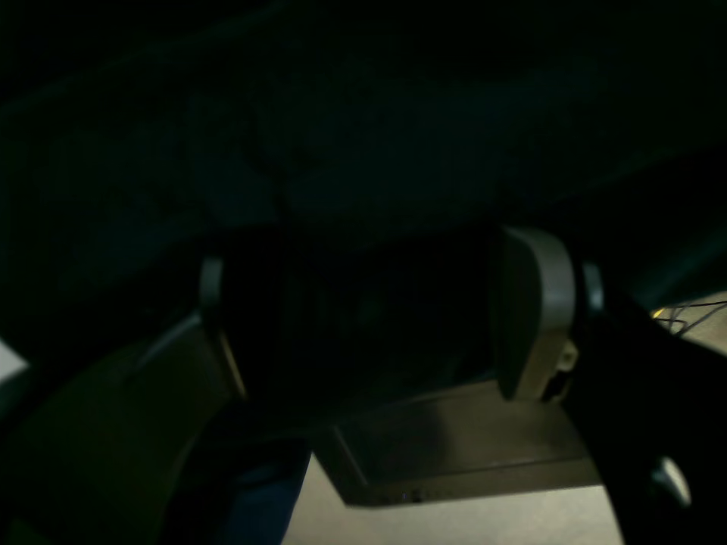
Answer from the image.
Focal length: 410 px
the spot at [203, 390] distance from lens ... 8 cm
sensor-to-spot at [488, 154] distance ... 9 cm
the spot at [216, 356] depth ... 8 cm
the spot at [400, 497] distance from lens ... 63 cm
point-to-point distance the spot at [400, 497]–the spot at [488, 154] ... 66 cm
